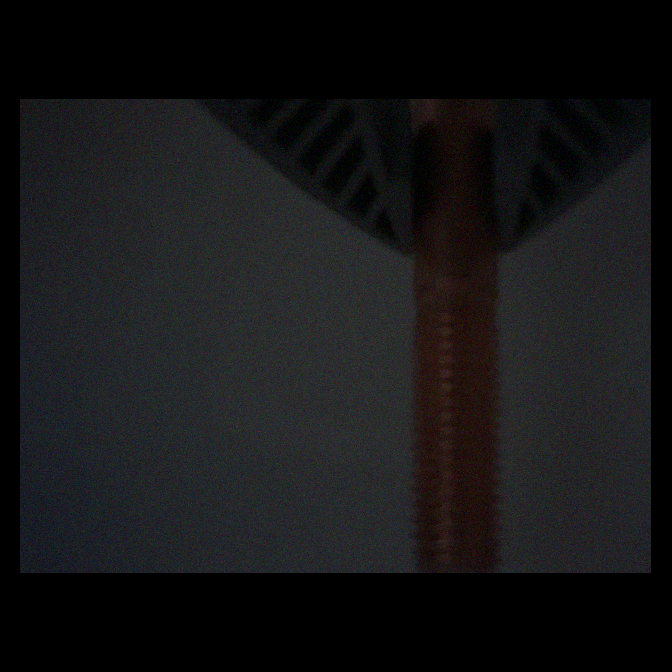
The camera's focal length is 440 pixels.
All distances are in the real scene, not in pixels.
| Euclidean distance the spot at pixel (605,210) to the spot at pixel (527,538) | 0.18 meters |
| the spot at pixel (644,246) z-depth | 0.18 meters |
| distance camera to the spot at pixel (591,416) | 0.22 meters |
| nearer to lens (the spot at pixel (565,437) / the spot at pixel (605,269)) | the spot at pixel (605,269) |
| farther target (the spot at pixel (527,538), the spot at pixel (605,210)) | the spot at pixel (527,538) |
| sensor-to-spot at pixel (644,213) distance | 0.17 meters |
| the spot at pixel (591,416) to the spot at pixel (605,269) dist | 0.08 meters |
